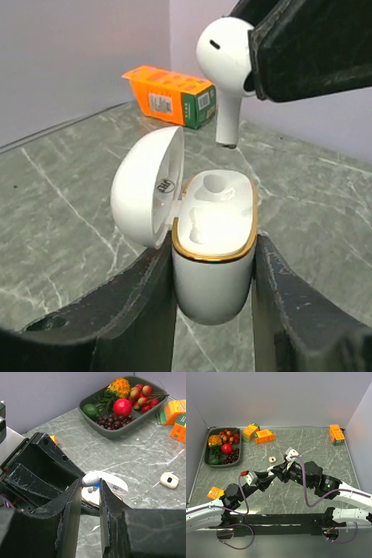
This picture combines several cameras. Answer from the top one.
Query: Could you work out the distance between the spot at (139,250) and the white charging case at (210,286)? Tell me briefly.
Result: Just about 433 millimetres.
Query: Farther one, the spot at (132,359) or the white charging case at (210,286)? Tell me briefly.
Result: Probably the white charging case at (210,286).
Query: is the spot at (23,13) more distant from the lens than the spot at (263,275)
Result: yes
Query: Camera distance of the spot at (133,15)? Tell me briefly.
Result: About 854 millimetres.
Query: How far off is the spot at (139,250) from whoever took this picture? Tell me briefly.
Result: Looks like 542 millimetres.
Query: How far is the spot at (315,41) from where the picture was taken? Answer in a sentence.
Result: The depth is 88 millimetres.
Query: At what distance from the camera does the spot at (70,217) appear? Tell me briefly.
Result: Maybe 598 millimetres.
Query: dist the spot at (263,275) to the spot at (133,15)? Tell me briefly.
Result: Approximately 830 millimetres.
